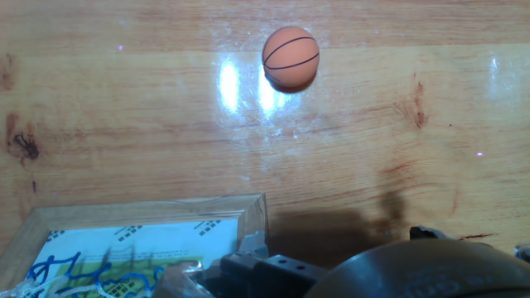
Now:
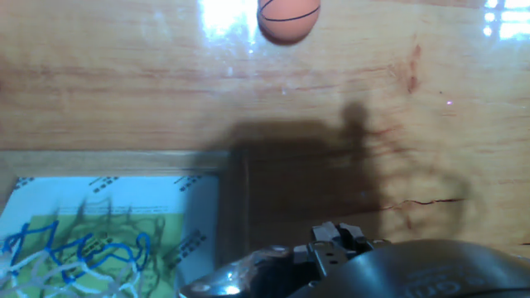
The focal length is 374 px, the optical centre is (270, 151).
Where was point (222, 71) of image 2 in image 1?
[235, 121]
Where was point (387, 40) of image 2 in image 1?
[388, 81]
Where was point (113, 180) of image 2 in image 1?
[136, 229]
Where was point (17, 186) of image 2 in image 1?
[49, 239]
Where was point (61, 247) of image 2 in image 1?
[85, 293]
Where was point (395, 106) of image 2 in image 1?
[405, 141]
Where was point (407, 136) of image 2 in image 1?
[422, 170]
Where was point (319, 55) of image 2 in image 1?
[325, 99]
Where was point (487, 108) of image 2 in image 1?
[500, 137]
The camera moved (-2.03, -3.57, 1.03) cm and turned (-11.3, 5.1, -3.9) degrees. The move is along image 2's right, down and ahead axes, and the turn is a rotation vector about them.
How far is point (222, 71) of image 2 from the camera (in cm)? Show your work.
In image 1: (235, 121)
Lens distortion: small
Corrected for the turn = (235, 121) rotated by (11.3, -5.1, 3.9) degrees = (204, 40)
Disparity in y = 40 − 71 = -31 px
Pixels from centre = 40 − 151 = -111 px
Depth = (focal length × move down − pixels from centre × move ahead) / disparity = (374 × (-3.57) − (-111) × 1.03) / (-31) = (-1335.18 − (-114.33)) / (-31) = -1220.85 / (-31) = 39.4 cm
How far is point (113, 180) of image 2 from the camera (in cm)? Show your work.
In image 1: (136, 229)
Lens distortion: small
Corrected for the turn = (136, 229) rotated by (11.3, -5.1, 3.9) degrees = (97, 145)
Disparity in y = 145 − 180 = -35 px
Pixels from centre = 145 − 151 = -6 px
Depth = (focal length × move down − pixels from centre × move ahead) / disparity = (374 × (-3.57) − (-6) × 1.03) / (-35) = (-1335.18 − (-6.18)) / (-35) = -1329 / (-35) = 38.0 cm
